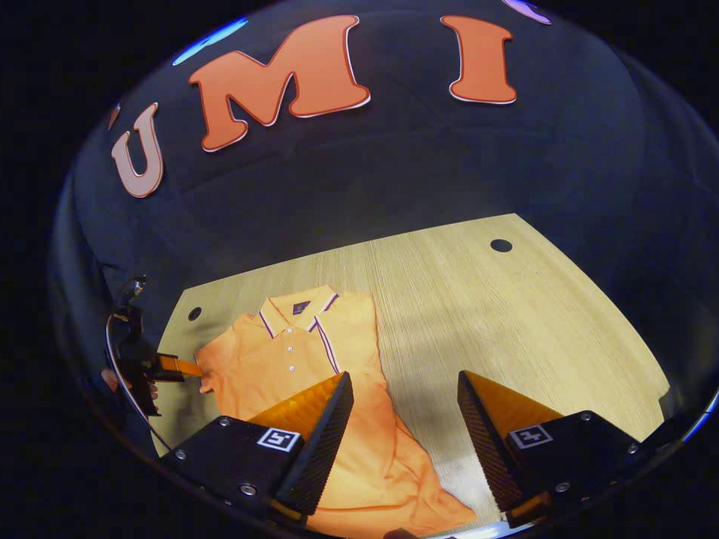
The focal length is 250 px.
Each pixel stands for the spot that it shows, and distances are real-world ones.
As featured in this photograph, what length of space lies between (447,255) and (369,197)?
0.231 meters

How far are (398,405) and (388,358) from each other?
8.7 centimetres

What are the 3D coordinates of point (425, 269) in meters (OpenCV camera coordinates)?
(0.138, 0.001, 0.488)

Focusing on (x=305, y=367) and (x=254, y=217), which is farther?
(x=254, y=217)

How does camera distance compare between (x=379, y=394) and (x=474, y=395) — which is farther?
(x=379, y=394)

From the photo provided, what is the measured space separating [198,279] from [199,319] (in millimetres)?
220

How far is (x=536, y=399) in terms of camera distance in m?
0.208

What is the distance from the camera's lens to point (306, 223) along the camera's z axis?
0.568m

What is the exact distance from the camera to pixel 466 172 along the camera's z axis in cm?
46.4

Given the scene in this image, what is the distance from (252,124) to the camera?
35.4 cm

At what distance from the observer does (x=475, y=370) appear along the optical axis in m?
0.282

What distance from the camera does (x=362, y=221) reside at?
57.6 cm

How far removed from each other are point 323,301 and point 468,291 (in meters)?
0.282

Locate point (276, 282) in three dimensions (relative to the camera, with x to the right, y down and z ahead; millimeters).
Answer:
(-212, 36, 586)

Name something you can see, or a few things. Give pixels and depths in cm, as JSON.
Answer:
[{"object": "pale wooden table", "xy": [517, 322], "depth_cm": 32.0}, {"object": "orange short-sleeved polo shirt", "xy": [307, 367], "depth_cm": 35.1}]

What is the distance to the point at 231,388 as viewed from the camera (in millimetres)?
346

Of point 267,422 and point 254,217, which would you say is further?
point 254,217

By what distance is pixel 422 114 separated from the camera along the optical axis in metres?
0.360
